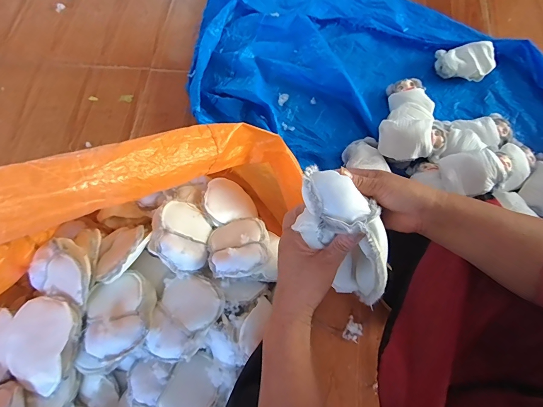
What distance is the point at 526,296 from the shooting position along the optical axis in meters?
0.362

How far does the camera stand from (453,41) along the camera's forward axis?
1.066 meters

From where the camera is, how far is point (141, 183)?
56.1cm

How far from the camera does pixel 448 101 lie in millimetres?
1018

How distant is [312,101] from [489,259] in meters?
0.797

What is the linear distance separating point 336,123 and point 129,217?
0.675 m

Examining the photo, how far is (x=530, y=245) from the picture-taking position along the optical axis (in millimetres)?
343

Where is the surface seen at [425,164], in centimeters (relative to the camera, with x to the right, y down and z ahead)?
(44.5, -11.2, 90.3)

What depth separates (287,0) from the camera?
46.55 inches

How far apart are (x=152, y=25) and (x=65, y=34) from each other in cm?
32.4

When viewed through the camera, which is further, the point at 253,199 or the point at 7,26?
the point at 7,26

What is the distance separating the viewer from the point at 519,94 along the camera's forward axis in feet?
3.240

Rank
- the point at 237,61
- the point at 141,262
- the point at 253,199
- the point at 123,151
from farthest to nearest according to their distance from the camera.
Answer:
the point at 237,61
the point at 253,199
the point at 141,262
the point at 123,151

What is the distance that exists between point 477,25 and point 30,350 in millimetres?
1530

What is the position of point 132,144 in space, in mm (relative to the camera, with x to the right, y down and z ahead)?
(-243, -103, 567)

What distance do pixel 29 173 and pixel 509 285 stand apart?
64.0cm

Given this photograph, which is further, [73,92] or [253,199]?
[73,92]

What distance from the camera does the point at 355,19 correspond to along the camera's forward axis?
112.4 cm

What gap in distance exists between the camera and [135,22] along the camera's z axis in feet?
4.013

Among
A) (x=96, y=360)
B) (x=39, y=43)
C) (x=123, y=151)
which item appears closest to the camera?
(x=123, y=151)

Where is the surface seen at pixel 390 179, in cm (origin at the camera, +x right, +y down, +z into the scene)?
(14.7, -3.0, 38.9)

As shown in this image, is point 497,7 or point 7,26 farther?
point 7,26

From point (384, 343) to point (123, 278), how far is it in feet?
1.854
